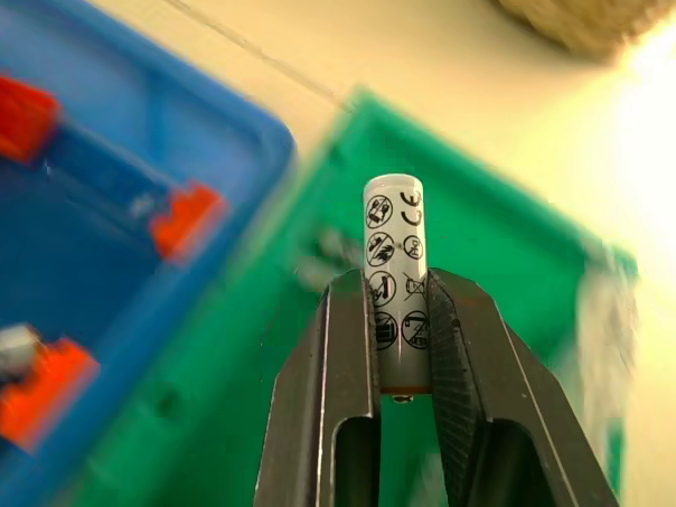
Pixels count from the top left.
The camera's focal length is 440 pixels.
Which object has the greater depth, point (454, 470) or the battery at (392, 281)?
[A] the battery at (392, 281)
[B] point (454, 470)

[A] the battery at (392, 281)

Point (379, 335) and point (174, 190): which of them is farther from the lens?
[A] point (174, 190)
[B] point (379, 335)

[A] point (174, 190)

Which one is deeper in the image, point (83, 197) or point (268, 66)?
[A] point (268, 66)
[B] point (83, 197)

[A] point (268, 66)

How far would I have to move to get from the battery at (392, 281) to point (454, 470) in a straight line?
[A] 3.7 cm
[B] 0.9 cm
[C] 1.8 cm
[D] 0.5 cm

[A] 3.7 cm

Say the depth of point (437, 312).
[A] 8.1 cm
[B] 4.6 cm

[A] 8.1 cm

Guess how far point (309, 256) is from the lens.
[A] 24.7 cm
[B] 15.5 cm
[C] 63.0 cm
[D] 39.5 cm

[B] 15.5 cm

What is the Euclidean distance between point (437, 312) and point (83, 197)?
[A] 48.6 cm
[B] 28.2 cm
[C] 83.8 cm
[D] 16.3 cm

[D] 16.3 cm

